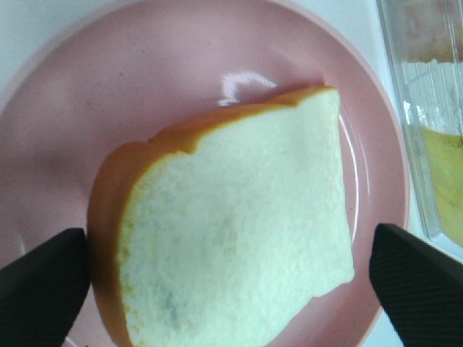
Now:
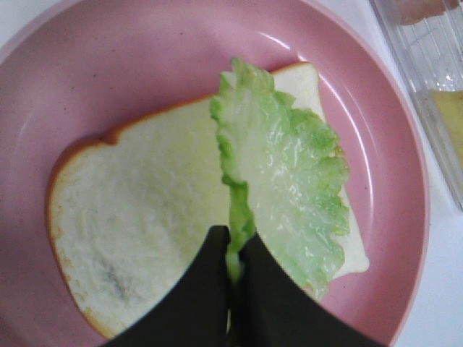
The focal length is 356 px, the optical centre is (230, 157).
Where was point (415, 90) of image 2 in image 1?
[409, 124]
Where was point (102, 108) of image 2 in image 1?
[123, 107]
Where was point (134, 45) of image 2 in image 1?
[163, 49]
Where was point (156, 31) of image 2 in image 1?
[187, 38]
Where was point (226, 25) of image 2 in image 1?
[252, 42]
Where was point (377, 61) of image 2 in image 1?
[386, 98]
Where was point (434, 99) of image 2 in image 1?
[424, 135]
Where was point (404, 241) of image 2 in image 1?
hidden
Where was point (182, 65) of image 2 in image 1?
[205, 74]
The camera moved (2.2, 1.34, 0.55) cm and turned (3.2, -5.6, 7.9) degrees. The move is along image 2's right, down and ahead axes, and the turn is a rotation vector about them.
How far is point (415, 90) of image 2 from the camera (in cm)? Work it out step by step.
Match in image 1: (409, 124)
Lens distortion: small
With the camera's turn undone = (409, 124) rotated by (-3.2, 5.6, -7.9) degrees = (448, 115)
Disparity in x = 448 − 415 = 33 px
Pixels from centre = 448 − 230 = 218 px
Depth = (focal length × move right − pixels from centre × move ahead) ÷ disparity = (356 × 2.2 − 218 × 0.55) ÷ 33 = (783.2 − 119.9) ÷ 33 = 663.3 ÷ 33 = 20.1 cm
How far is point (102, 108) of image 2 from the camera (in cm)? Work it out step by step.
Match in image 1: (123, 107)
Lens distortion: small
With the camera's turn undone = (123, 107) rotated by (-3.2, 5.6, -7.9) degrees = (156, 140)
Disparity in x = 156 − 102 = 54 px
Pixels from centre = 156 − 230 = -74 px
Depth = (focal length × move right − pixels from centre × move ahead) ÷ disparity = (356 × 2.2 − (-74) × 0.55) ÷ 54 = (783.2 − (-40.7)) ÷ 54 = 823.9 ÷ 54 = 15.3 cm
